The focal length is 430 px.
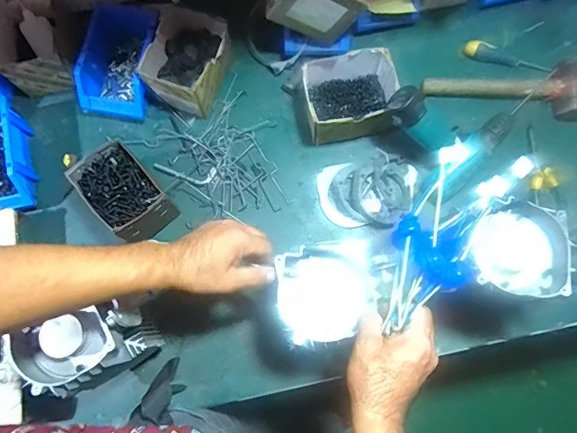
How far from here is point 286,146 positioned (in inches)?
30.57

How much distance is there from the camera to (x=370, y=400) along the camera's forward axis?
41.5cm

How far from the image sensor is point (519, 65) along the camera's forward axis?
79.1cm

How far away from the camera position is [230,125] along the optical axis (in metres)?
0.775

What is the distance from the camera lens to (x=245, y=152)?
0.767 m

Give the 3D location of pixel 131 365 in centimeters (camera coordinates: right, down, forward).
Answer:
(-24.5, 23.3, 67.7)

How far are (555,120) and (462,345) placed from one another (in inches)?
16.41

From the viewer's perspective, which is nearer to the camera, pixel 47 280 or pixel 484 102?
pixel 47 280

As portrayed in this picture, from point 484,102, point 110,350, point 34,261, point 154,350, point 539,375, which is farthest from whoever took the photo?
point 539,375

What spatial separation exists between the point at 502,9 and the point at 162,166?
0.697 metres

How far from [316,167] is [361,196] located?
3.84 inches

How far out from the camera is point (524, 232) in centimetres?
55.0

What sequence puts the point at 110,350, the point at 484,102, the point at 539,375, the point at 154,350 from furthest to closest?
the point at 539,375 → the point at 484,102 → the point at 154,350 → the point at 110,350

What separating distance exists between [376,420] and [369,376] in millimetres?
39

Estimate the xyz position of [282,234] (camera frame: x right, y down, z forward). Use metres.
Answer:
(-0.010, 0.032, 0.745)

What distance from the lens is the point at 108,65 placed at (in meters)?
0.814

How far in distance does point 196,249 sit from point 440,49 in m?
0.609

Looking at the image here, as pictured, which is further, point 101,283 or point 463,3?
point 463,3

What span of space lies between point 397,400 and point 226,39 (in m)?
0.607

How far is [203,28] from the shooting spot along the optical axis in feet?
2.484

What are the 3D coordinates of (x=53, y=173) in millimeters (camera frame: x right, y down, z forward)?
(-423, -78, 780)

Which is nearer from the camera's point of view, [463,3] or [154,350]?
[154,350]

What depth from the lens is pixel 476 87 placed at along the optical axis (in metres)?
0.759
